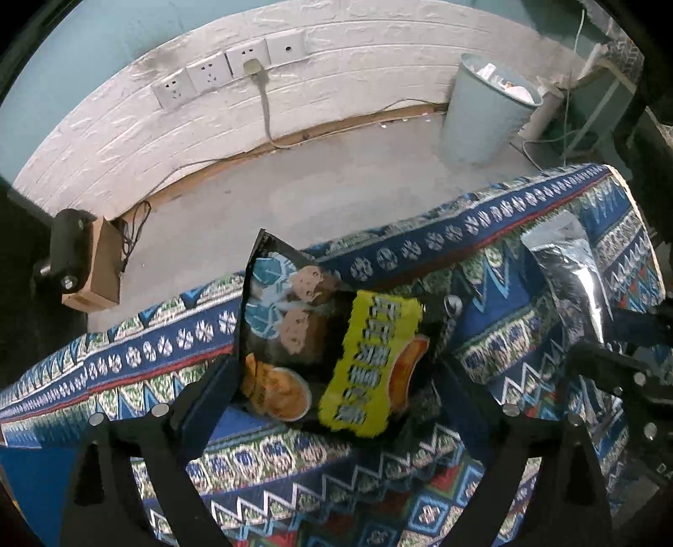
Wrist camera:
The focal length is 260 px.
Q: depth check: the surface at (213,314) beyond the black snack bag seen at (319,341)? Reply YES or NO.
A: YES
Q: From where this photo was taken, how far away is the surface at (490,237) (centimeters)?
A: Estimated at 13.4 cm.
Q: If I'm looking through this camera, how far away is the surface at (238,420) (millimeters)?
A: It's about 119 mm away.
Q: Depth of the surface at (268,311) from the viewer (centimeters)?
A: I'd estimate 10.4 cm.
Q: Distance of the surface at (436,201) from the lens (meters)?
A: Around 0.592 m.
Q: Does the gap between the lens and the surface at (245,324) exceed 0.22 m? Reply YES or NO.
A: NO
